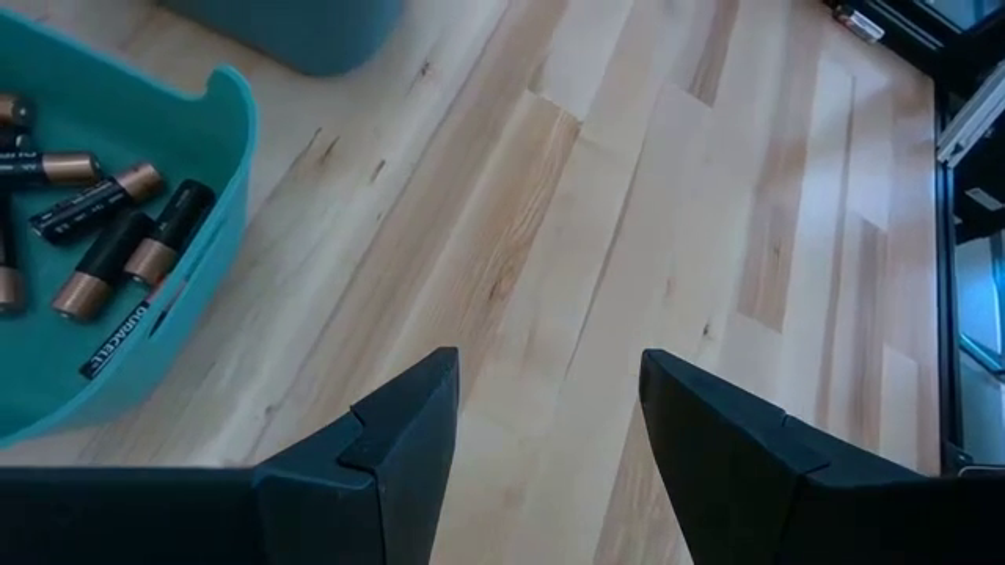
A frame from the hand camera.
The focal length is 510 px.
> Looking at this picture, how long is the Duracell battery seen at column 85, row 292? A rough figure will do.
5 cm.
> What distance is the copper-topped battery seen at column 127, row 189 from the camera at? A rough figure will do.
21 cm.
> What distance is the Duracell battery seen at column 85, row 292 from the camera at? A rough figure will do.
20 cm.
